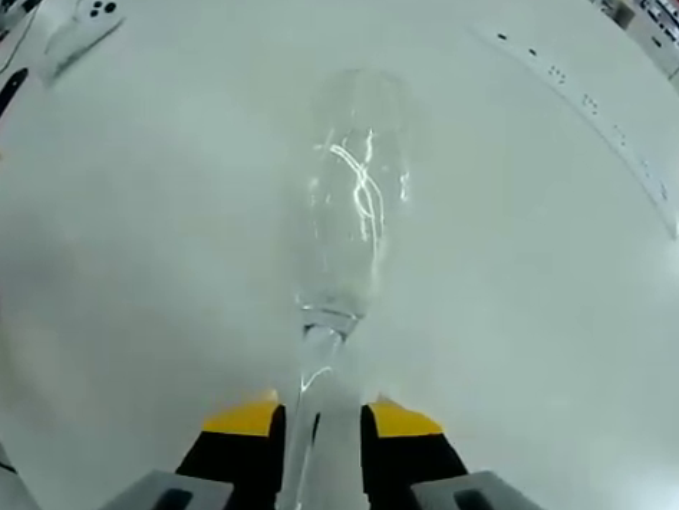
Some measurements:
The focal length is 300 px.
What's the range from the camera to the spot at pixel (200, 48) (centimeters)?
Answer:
18.8
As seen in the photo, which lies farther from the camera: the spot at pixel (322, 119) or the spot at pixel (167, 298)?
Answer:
spot at pixel (322, 119)
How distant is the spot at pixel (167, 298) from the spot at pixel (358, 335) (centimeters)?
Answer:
9.9
